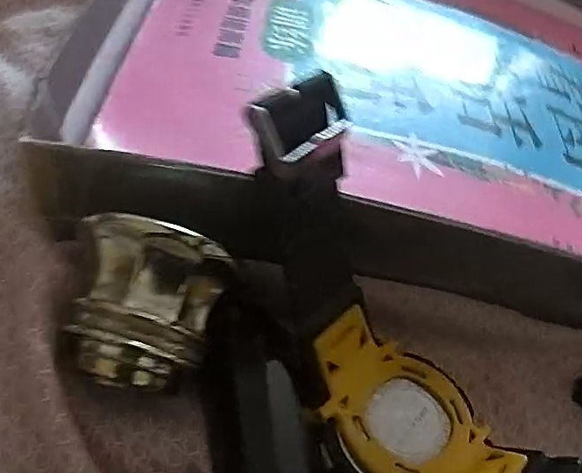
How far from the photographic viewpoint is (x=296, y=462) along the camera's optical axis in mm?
103

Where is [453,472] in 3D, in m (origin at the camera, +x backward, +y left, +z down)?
(-0.120, -0.041, 0.057)

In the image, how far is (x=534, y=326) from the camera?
15.4cm

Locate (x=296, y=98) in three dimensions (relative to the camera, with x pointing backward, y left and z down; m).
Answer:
(-0.097, -0.001, -0.025)

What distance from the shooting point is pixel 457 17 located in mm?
253

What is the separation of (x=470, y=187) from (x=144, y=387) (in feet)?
0.41

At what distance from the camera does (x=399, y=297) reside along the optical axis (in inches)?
5.77

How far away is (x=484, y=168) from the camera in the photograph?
18.5 centimetres

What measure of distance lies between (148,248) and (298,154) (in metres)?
0.04

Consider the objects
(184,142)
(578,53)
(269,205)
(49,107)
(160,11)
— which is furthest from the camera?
(578,53)

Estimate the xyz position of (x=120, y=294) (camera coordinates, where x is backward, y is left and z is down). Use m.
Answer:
(-0.111, 0.036, 0.012)

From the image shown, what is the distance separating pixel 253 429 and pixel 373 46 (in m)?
0.17

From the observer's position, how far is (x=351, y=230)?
0.13 m

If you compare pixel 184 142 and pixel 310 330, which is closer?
pixel 310 330

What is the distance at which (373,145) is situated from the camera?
0.18 m

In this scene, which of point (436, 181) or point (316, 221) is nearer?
point (316, 221)

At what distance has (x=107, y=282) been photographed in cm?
11.2

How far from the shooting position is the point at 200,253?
11.4cm

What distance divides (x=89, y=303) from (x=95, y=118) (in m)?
0.07

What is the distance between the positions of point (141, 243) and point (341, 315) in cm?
5.1

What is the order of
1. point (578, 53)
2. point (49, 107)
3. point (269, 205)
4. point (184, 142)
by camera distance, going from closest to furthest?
point (269, 205)
point (49, 107)
point (184, 142)
point (578, 53)

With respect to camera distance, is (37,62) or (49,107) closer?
(49,107)

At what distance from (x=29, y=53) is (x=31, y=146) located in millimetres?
94
